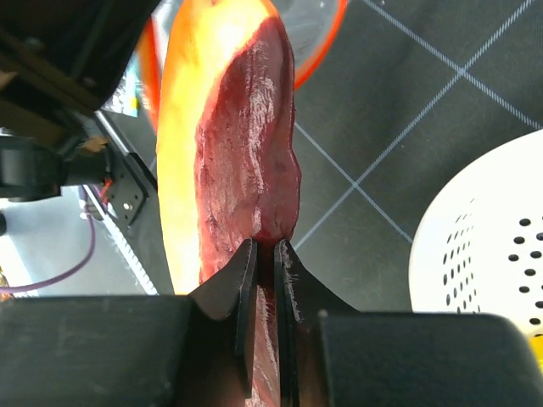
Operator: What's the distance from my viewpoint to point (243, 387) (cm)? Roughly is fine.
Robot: 8 cm.
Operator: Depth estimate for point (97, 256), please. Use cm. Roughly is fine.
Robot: 53 cm.
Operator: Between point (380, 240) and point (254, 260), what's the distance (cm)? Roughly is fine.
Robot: 18 cm.
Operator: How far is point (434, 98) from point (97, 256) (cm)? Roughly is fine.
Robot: 52 cm.
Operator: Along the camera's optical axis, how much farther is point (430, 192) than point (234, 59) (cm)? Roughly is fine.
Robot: 12 cm.
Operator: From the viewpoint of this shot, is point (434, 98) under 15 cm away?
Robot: No.
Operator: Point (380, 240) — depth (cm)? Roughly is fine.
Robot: 27 cm.
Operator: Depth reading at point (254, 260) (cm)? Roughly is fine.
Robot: 11 cm.
